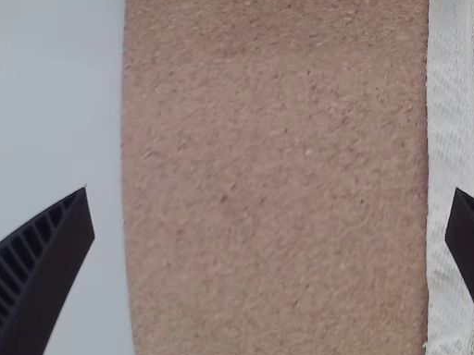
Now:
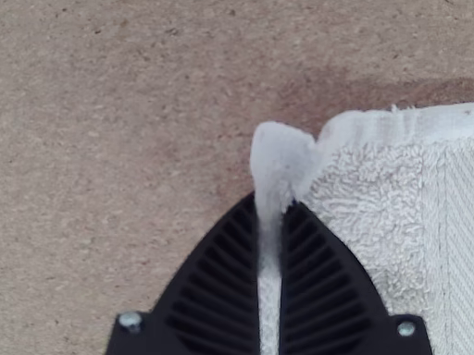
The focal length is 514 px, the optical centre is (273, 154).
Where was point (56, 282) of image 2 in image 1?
[316, 40]
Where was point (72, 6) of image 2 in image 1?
out of view
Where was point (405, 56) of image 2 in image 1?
out of view
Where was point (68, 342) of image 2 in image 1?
[314, 91]
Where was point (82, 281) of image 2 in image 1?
[340, 41]
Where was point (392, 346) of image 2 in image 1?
out of view
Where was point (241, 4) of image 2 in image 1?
out of view
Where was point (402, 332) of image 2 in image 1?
out of view
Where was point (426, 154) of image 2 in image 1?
out of view
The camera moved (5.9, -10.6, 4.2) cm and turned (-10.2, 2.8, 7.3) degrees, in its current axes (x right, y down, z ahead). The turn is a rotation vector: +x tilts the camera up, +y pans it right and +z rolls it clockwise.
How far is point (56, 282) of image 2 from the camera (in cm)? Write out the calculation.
Same point in image 1: (316, 40)
Lens distortion: too large to triangulate
Estimated depth ≈ 12.4 cm
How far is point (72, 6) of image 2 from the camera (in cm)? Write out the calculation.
Same point in image 1: out of view, so can't triangulate
Estimated depth ≈ 11.9 cm
